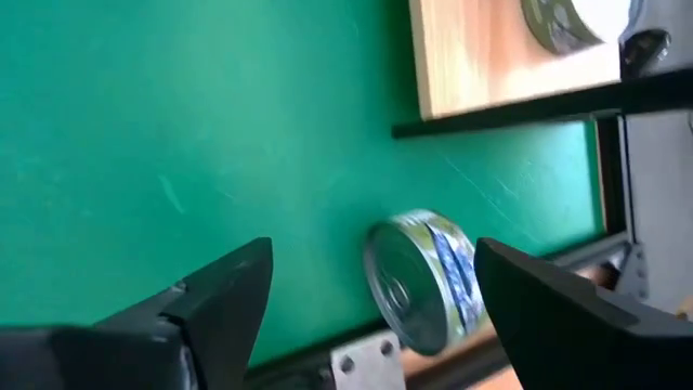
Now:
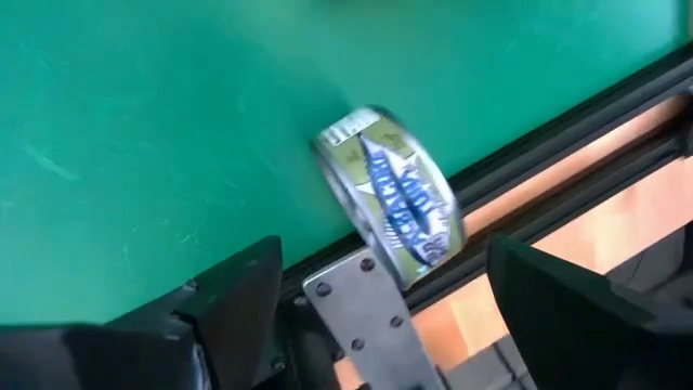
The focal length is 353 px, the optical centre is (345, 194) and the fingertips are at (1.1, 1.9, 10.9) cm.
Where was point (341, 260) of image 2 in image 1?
[368, 340]
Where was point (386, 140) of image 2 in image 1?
[444, 227]
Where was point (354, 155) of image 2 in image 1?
[423, 233]
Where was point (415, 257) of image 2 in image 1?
[459, 315]
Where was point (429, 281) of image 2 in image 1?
[440, 375]
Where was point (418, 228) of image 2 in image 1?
[465, 290]
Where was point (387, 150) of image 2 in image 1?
[445, 233]
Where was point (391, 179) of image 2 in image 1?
[449, 251]
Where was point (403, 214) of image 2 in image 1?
[458, 279]
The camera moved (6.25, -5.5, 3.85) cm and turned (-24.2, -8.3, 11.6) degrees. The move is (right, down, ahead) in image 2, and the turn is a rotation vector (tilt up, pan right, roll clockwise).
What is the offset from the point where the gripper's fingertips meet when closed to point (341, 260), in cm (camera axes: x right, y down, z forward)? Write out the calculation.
In image 1: (368, 340)
Lens distortion: small
Corrected for the turn = (368, 340) rotated by (24.2, 8.3, -11.6) degrees = (430, 173)
Disparity in x = 430 - 341 = 89 px
Pixels from centre = 430 - 345 = 85 px
Depth = (focal length * move right - pixels from centre * move ahead) / disparity = (353 * 6.25 - 85 * 3.85) / 89 = (2206.25 - 327.25) / 89 = 1879 / 89 = 21.1 cm
Right of the camera = (x - centre x) * depth / focal length = (341 - 345) * 21.1 / 353 = -0.2 cm
Down from the camera = (y - centre y) * depth / focal length = (260 - 194) * 21.1 / 353 = 3.9 cm
From the fingertips = (right, down, depth) - fingertips = (-0.2, 3.9, 21.1) - (1.1, 1.9, 10.9) = (-1.3, 2.0, 10.2) cm
Would the fingertips close on that exact spot? no
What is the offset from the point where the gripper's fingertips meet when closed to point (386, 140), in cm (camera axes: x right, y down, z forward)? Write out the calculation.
In image 1: (444, 227)
Lens distortion: small
Corrected for the turn = (444, 227) rotated by (24.2, 8.3, -11.6) degrees = (500, 42)
Disparity in x = 500 - 386 = 114 px
Pixels from centre = 500 - 345 = 155 px
Depth = (focal length * move right - pixels from centre * move ahead) / disparity = (353 * 6.25 - 155 * 3.85) / 114 = (2206.25 - 596.75) / 114 = 1609.5 / 114 = 14.1 cm
Right of the camera = (x - centre x) * depth / focal length = (386 - 345) * 14.1 / 353 = 1.6 cm
Down from the camera = (y - centre y) * depth / focal length = (140 - 194) * 14.1 / 353 = -2.2 cm
From the fingertips = (right, down, depth) - fingertips = (1.6, -2.2, 14.1) - (1.1, 1.9, 10.9) = (0.5, -4.1, 3.2) cm
Would the fingertips close on that exact spot? no
